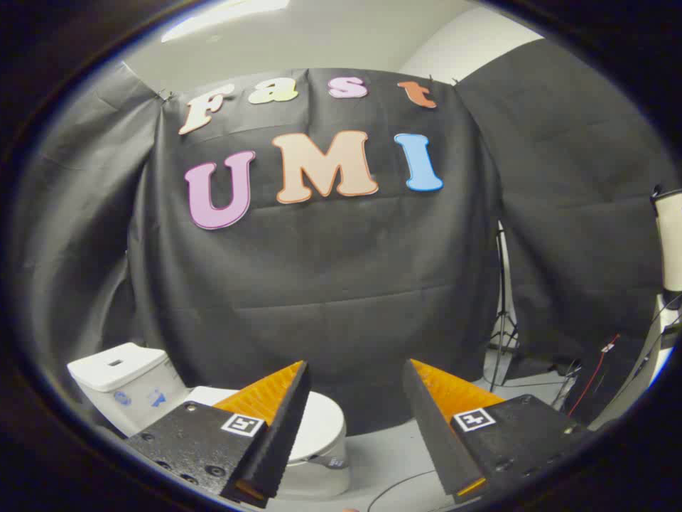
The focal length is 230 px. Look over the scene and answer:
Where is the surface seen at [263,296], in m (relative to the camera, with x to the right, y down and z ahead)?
(-0.249, 0.144, 0.689)

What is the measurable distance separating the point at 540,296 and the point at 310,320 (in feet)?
3.121

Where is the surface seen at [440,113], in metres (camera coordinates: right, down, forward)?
(0.526, -0.915, 0.932)

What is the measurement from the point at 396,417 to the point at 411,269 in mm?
674

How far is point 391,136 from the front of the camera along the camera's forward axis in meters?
0.834

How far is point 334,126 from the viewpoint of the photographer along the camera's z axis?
81.5cm

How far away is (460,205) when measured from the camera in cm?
77.9

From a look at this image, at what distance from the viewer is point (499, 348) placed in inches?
31.87

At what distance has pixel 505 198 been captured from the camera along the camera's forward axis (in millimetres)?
818

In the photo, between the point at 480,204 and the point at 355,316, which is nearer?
the point at 355,316

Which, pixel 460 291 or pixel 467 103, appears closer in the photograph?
pixel 460 291

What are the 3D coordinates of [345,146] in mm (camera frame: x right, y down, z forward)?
(9, -487, 798)

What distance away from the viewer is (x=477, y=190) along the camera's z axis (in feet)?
2.672

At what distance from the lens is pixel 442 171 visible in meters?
0.833

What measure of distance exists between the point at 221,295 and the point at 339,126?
0.868 meters

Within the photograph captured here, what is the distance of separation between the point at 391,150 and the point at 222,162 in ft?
2.254

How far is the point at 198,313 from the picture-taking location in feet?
2.160

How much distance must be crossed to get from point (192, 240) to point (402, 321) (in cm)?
80.3

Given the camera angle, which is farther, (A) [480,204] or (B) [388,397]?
(A) [480,204]

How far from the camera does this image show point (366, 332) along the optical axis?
69.9cm

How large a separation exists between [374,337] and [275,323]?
323mm
